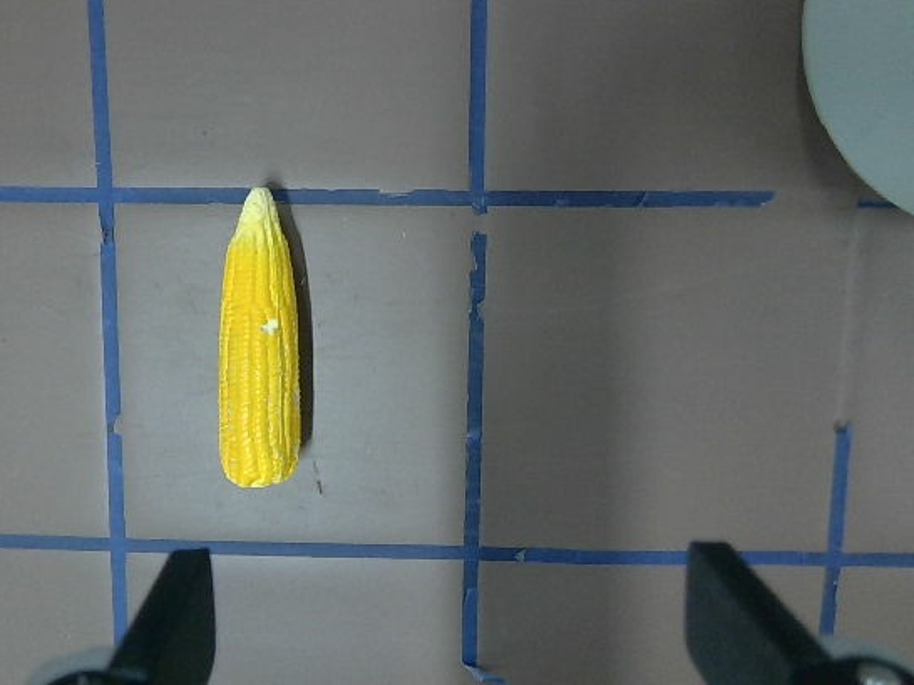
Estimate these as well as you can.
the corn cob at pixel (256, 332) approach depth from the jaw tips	313 millimeters.
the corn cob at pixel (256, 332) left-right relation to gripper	Left.
